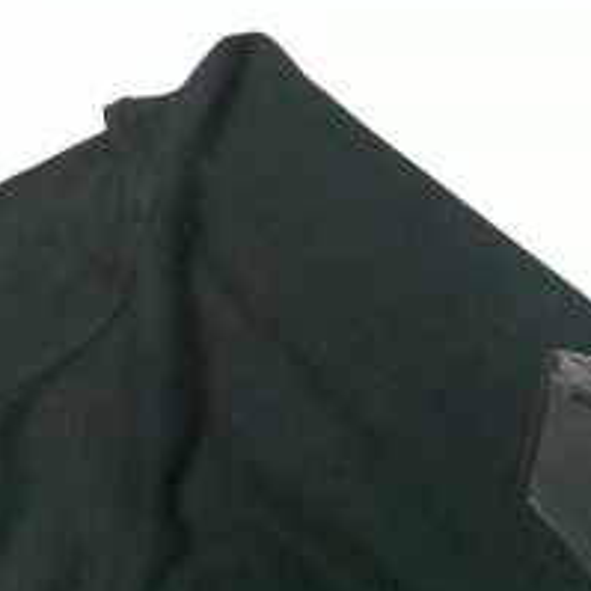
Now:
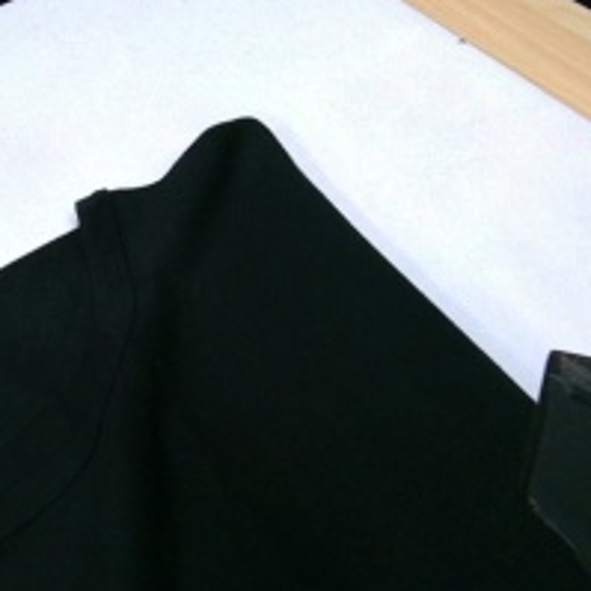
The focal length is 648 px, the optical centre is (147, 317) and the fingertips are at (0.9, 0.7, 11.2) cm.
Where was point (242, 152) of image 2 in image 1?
[252, 61]
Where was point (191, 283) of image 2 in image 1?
[210, 168]
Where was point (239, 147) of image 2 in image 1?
[249, 56]
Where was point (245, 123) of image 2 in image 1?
[253, 36]
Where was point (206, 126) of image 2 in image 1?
[219, 37]
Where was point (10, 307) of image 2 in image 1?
[46, 194]
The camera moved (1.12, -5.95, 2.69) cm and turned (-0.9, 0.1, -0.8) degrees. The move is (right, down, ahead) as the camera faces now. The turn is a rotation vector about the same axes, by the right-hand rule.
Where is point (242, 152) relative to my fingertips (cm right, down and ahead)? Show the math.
Same point in image 1: (252, 61)
Lens distortion: small
Corrected for the turn = (252, 61) rotated by (0.9, -0.1, 0.8) degrees = (255, 51)
Parallax in y = 51 - 152 = -101 px
Pixels from centre = 51 - 317 = -266 px
Depth = (focal length · move down - pixels from centre · move ahead) / parallax = (648 · (-5.95) - (-266) · 2.69) / (-101) = (-3855.6 - (-715.54)) / (-101) = -3140.06 / (-101) = 31.1 cm
Right of the camera = (x - centre x) · depth / focal length = (242 - 147) · 31.1 / 648 = 4.6 cm
Down from the camera = (y - centre y) · depth / focal length = (152 - 317) · 31.1 / 648 = -7.9 cm
Offset = (right, down, depth) - fingertips = (4.6, -7.9, 31.1) - (0.9, 0.7, 11.2) = (3.7, -8.6, 19.9) cm
Is that point where the fingertips would close? no
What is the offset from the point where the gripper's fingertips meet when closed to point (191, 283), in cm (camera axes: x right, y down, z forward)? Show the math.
Same point in image 1: (210, 168)
Lens distortion: small
Corrected for the turn = (210, 168) rotated by (0.9, -0.1, 0.8) degrees = (211, 158)
Parallax in y = 158 - 283 = -125 px
Pixels from centre = 158 - 317 = -159 px
Depth = (focal length · move down - pixels from centre · move ahead) / parallax = (648 · (-5.95) - (-159) · 2.69) / (-125) = (-3855.6 - (-427.71)) / (-125) = -3427.89 / (-125) = 27.4 cm
Right of the camera = (x - centre x) · depth / focal length = (191 - 147) · 27.4 / 648 = 1.9 cm
Down from the camera = (y - centre y) · depth / focal length = (283 - 317) · 27.4 / 648 = -1.4 cm
Offset = (right, down, depth) - fingertips = (1.9, -1.4, 27.4) - (0.9, 0.7, 11.2) = (1.0, -2.1, 16.2) cm
Is that point where the fingertips would close? no
